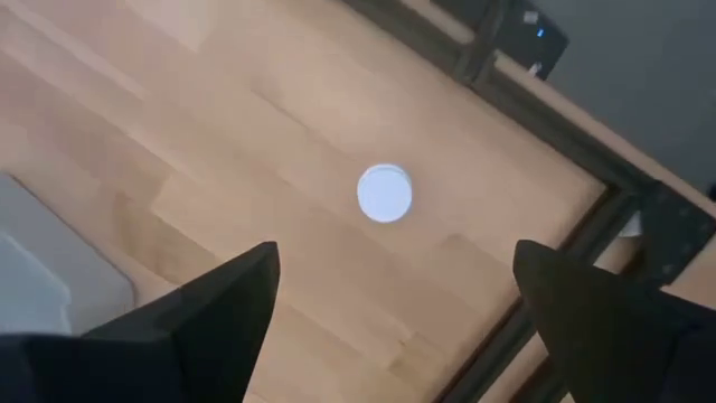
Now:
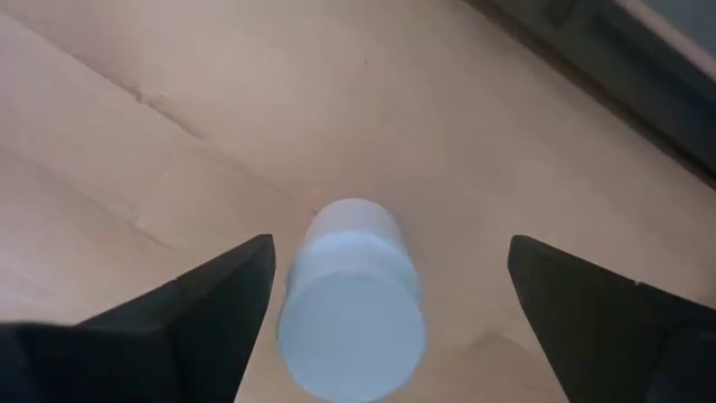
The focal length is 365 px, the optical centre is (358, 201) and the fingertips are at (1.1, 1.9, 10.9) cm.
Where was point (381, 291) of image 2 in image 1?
[397, 185]
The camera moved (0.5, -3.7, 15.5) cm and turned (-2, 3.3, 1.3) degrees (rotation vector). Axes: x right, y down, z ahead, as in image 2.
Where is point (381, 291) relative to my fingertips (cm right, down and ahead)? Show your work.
Same point in image 1: (397, 185)
Lens distortion: small
Corrected for the turn = (397, 185) rotated by (2, -3.3, -1.3) degrees = (375, 172)
Parallax in y = 172 - 291 = -119 px
Pixels from centre = 172 - 201 = -29 px
Depth = (focal length · move down - pixels from centre · move ahead) / parallax = (365 · (-3.7) - (-29) · 15.5) / (-119) = (-1350.5 - (-449.5)) / (-119) = -901 / (-119) = 7.6 cm
Right of the camera = (x - centre x) · depth / focal length = (381 - 358) · 7.6 / 365 = 0.5 cm
Down from the camera = (y - centre y) · depth / focal length = (291 - 201) · 7.6 / 365 = 1.9 cm
From the fingertips = (right, down, depth) - fingertips = (0.5, 1.9, 7.6) - (1.1, 1.9, 10.9) = (-0.6, 0.0, -3.3) cm
Between the fingers? maybe
